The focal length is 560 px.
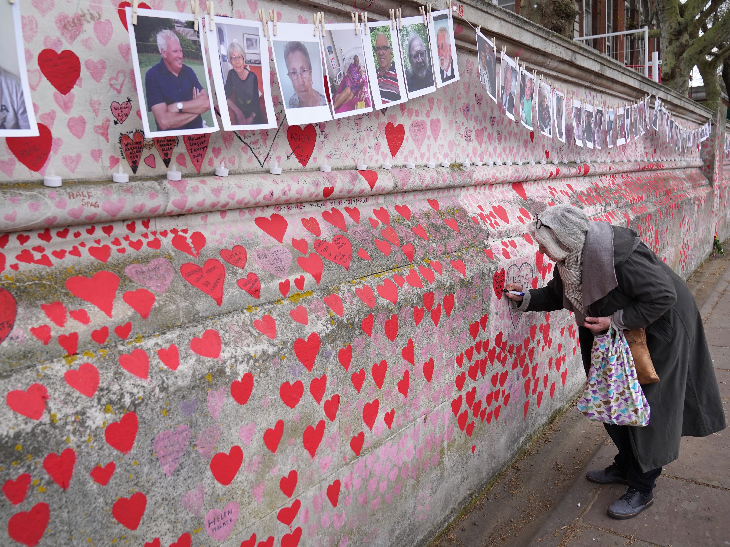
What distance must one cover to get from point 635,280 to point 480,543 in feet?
5.13

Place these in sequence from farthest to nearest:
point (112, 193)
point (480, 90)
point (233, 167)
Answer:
point (480, 90) > point (233, 167) > point (112, 193)

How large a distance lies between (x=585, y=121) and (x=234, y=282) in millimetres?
4027

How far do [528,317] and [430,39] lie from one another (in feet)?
5.83

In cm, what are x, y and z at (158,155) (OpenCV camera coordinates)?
(-68, -39, 184)

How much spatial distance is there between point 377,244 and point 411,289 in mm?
257

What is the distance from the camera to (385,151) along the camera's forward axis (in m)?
2.79

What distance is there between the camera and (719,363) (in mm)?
5217

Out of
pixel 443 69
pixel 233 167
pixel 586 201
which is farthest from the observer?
pixel 586 201

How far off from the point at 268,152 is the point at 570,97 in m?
3.32

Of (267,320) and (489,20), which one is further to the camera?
(489,20)

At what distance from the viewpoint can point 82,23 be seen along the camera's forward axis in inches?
63.8

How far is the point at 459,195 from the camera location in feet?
10.8

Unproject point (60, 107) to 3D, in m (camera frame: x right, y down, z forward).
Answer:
(-0.87, -0.48, 1.60)

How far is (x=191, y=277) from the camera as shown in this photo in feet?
5.92

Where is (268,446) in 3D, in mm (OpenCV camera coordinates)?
(-322, 580, 1866)

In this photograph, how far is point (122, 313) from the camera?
62.9 inches

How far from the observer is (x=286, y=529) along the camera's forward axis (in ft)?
6.42

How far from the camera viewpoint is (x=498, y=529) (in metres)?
3.01

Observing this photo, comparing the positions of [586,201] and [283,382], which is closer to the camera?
[283,382]

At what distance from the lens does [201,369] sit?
1651mm

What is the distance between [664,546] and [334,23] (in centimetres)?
290
